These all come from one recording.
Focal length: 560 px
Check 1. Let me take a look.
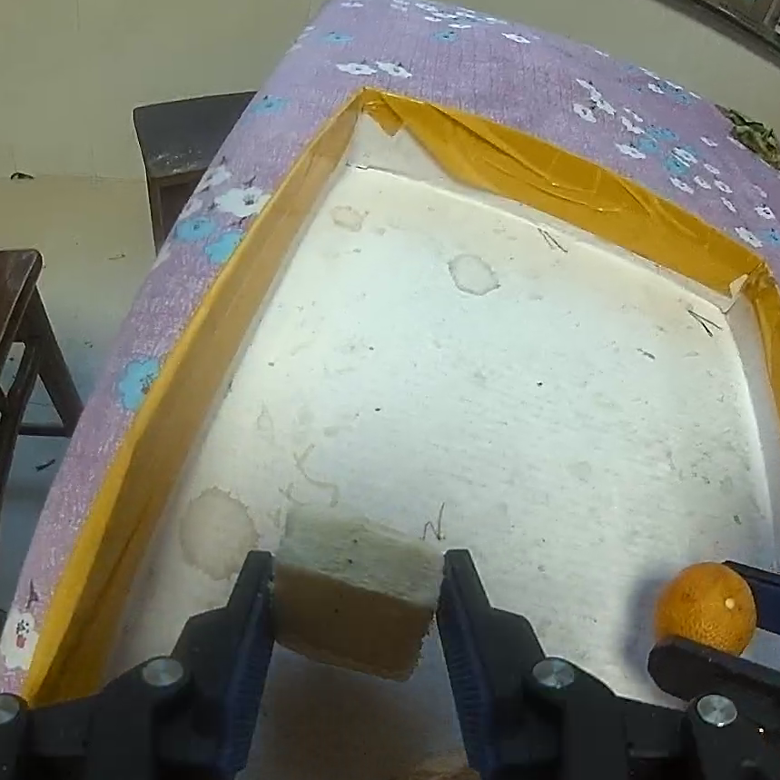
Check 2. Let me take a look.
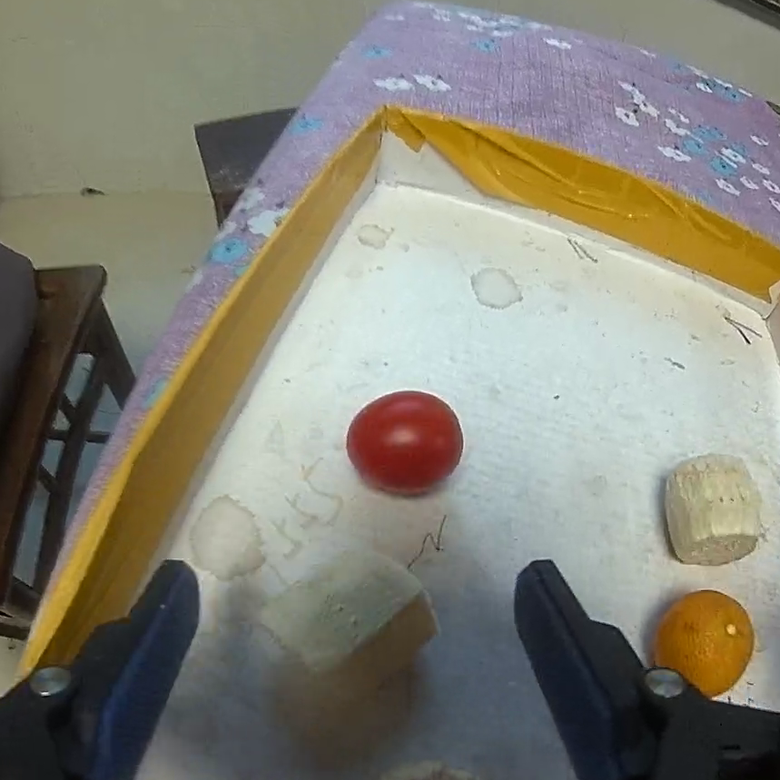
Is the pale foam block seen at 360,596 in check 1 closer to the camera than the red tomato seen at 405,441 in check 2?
Yes
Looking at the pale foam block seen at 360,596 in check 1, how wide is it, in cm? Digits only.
3.1
